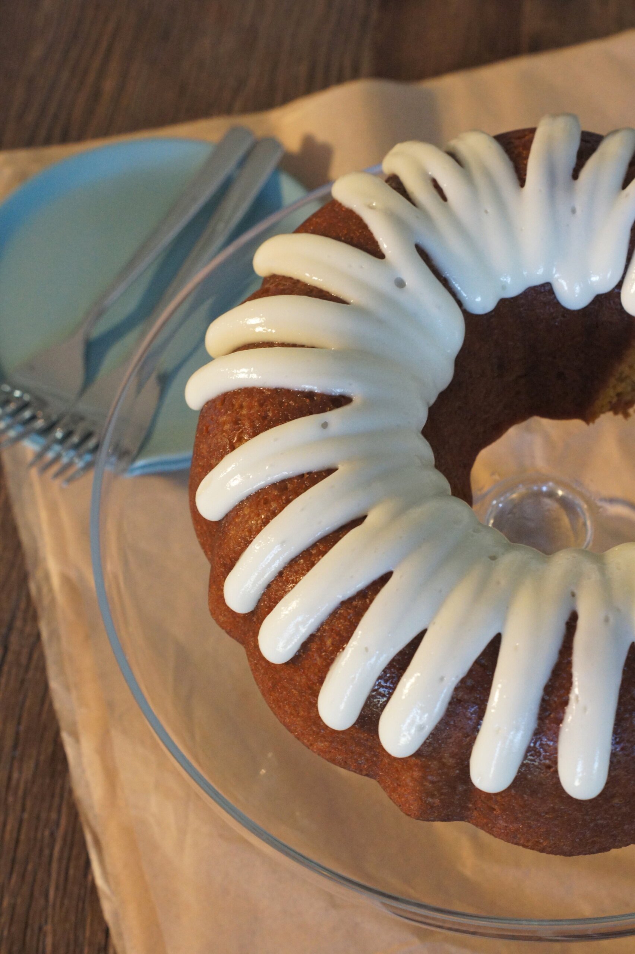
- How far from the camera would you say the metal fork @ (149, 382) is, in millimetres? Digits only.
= 511
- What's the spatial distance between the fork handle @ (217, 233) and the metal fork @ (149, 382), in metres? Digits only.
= 0.081
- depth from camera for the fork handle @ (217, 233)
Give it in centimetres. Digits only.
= 55.4
